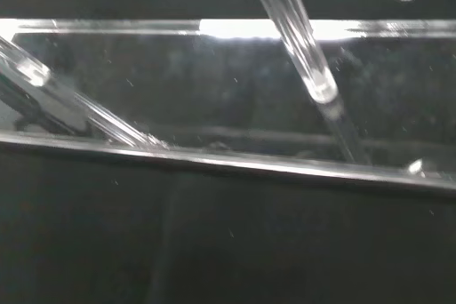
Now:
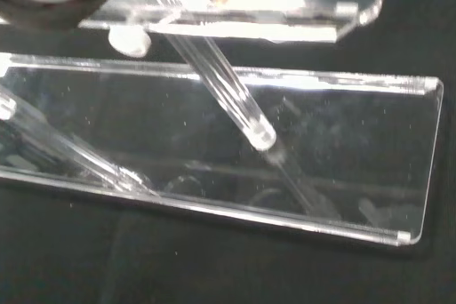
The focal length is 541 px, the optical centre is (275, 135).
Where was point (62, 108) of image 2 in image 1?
[102, 72]
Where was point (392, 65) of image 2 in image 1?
out of view
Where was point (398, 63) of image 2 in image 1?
out of view
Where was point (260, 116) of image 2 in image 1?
[324, 66]
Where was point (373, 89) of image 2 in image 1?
[440, 35]
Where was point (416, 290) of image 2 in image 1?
out of view
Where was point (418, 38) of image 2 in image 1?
out of view
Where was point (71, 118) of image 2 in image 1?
[112, 82]
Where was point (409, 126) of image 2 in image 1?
out of view
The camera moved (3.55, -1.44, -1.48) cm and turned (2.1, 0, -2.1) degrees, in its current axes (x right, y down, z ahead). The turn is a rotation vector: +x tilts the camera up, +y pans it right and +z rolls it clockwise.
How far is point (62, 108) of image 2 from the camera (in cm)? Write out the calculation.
In image 1: (102, 72)
Lens distortion: small
With the camera's turn undone = (102, 72) rotated by (-2.1, 0, 2.1) degrees = (105, 86)
Shift in x = 105 - 62 = 43 px
Pixels from centre = 105 - 275 = -170 px
Depth = (focal length * move right - pixels from centre * move ahead) / shift = (541 * 3.55 - (-170) * (-1.48)) / 43 = (1920.55 - 251.6) / 43 = 1668.95 / 43 = 38.8 cm
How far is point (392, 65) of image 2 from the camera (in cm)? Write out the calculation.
In image 1: out of view, so can't triangulate
Estimated depth ~ 32.9 cm
